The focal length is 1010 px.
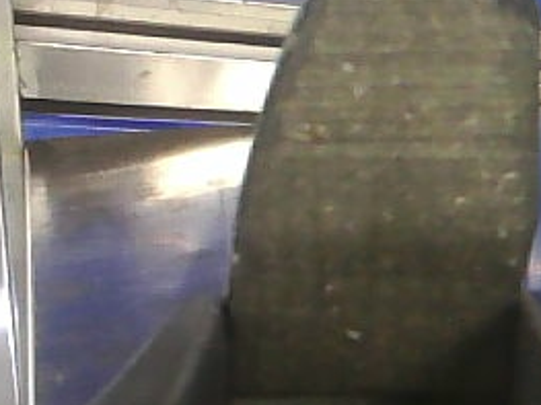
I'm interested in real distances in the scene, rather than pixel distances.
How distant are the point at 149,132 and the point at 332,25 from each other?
0.606 meters

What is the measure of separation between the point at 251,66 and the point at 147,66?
0.073m

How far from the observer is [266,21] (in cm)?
74.7

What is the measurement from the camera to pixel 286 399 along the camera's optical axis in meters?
0.115

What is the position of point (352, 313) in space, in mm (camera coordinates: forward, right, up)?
(111, 9, -12)

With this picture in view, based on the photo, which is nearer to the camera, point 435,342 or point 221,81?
point 435,342

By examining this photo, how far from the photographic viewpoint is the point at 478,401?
115mm

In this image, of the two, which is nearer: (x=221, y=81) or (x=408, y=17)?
(x=408, y=17)

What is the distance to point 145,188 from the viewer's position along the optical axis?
64.6 centimetres

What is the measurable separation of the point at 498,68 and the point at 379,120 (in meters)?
0.014

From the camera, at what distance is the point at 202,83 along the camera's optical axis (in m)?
0.710

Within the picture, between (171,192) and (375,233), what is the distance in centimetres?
54.0

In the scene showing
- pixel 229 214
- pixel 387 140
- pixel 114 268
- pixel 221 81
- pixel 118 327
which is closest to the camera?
pixel 387 140

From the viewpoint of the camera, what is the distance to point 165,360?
105 millimetres

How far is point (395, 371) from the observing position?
0.113 metres

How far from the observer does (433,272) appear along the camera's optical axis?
4.34 inches

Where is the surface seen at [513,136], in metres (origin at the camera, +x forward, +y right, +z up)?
(0.109, 0.026, 0.007)

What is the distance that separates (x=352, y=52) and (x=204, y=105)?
2.009ft

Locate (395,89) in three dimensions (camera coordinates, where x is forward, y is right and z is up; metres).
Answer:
(0.109, 0.013, 0.012)

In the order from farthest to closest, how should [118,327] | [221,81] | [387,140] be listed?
[221,81] > [118,327] > [387,140]

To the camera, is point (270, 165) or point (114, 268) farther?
point (114, 268)

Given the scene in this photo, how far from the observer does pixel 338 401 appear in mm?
115
